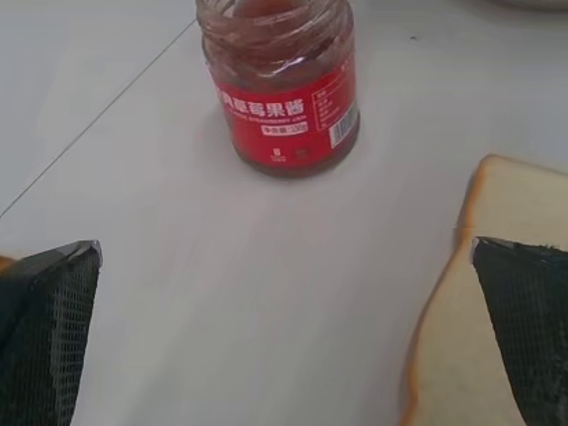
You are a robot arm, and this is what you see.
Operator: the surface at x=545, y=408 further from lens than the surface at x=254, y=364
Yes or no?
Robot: No
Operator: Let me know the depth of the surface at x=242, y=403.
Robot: ~18.3 centimeters
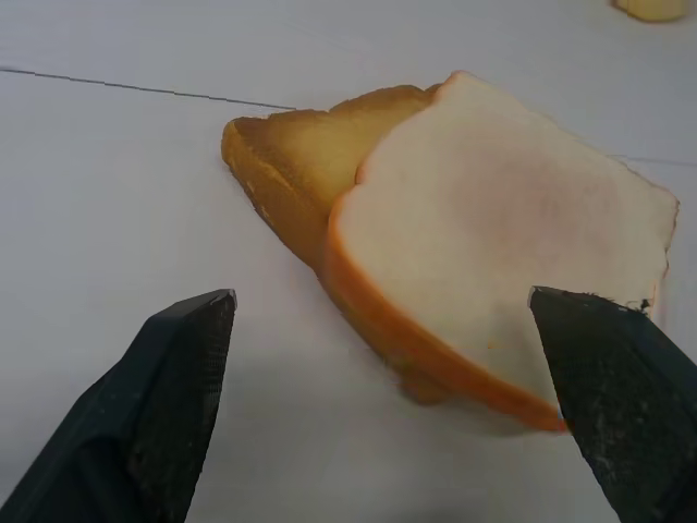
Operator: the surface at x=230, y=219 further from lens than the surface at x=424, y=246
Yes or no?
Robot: Yes
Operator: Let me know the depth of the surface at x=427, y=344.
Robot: ~11.3 centimeters
